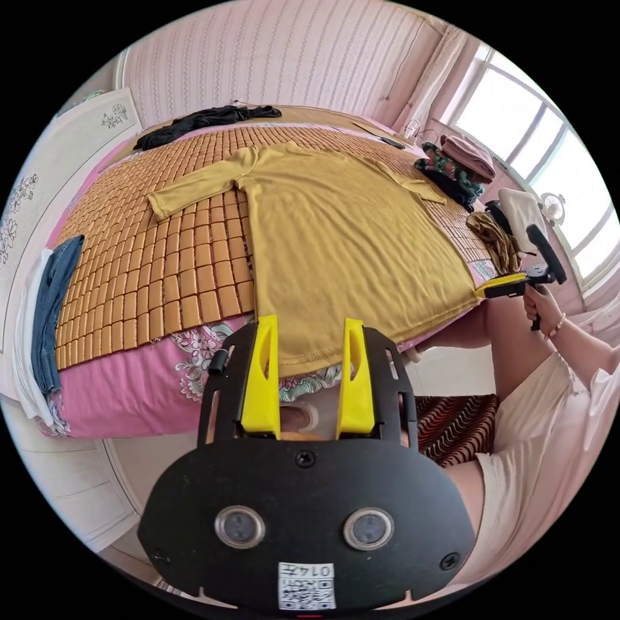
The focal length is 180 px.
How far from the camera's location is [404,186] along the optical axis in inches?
17.67

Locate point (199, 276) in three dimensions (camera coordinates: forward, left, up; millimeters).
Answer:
(210, 150, 52)

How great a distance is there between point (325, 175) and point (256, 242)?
0.29 m

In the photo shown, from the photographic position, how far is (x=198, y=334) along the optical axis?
0.19m

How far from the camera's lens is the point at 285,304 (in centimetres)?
22.1

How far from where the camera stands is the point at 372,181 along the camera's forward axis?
0.41 m

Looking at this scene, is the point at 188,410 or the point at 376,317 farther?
the point at 376,317

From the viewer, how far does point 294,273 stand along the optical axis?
0.24 m

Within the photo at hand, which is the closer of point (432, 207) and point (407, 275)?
point (407, 275)

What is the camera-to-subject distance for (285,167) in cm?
35.3

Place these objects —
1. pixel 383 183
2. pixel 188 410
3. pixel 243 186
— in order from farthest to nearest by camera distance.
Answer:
pixel 383 183, pixel 243 186, pixel 188 410

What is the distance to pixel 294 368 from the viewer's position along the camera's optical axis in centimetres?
20.7

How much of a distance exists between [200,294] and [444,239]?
21.25 inches

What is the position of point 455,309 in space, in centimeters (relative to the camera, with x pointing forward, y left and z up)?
(31.4, -30.2, 1.5)

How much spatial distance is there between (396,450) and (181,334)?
23.0 centimetres

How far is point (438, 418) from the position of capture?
0.37 m

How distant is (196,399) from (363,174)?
626 mm

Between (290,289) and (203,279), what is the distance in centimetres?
11.8

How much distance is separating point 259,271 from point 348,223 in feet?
0.62

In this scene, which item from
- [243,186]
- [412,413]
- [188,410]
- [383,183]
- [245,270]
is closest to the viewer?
[412,413]

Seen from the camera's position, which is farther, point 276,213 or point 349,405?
point 276,213

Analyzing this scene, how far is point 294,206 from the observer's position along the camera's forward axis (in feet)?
0.94

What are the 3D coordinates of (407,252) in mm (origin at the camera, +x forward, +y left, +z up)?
(308, -182, 123)
